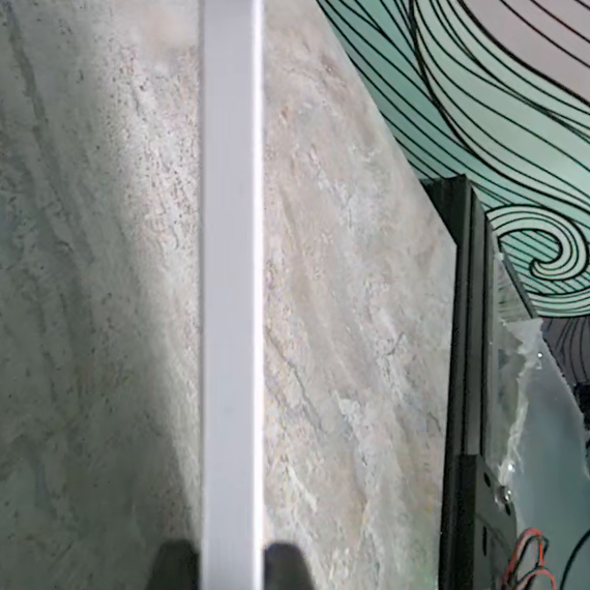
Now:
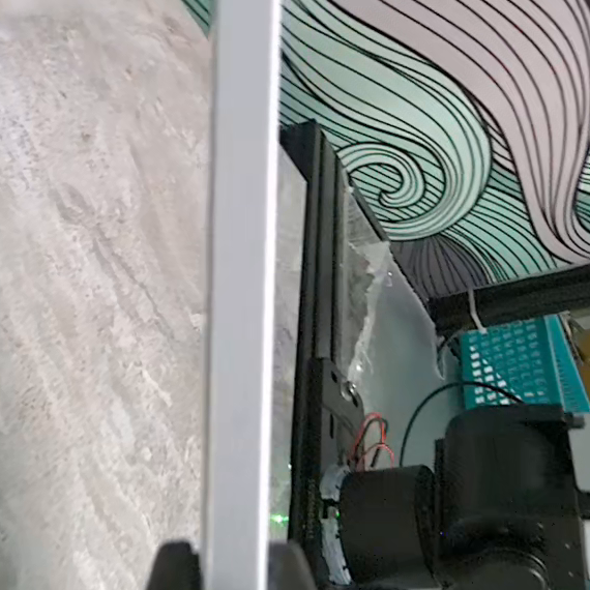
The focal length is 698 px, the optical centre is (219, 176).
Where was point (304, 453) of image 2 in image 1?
[455, 574]
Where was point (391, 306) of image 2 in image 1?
[542, 394]
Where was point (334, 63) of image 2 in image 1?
[494, 114]
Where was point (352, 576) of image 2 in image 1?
out of view
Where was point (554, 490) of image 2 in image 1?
out of view
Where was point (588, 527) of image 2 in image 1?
out of view
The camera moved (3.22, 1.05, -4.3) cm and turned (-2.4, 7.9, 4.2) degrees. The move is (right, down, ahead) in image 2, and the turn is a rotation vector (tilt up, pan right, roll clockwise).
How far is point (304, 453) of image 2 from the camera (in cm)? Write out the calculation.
Same point in image 1: (455, 574)
Lens distortion: small, but non-square pixels can throw off triangulation
Estimated depth: about 44.1 cm
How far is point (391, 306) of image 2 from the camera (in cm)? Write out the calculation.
Same point in image 1: (542, 394)
Lens distortion: small, but non-square pixels can throw off triangulation
Estimated depth: about 66.3 cm
